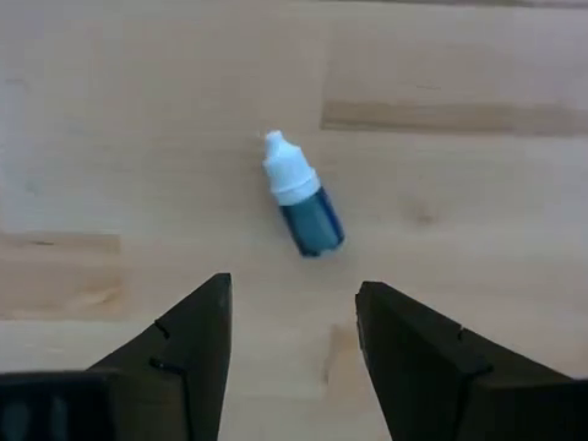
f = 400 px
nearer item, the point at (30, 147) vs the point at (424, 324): point at (424, 324)
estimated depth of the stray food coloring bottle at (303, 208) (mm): 146
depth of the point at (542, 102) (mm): 156
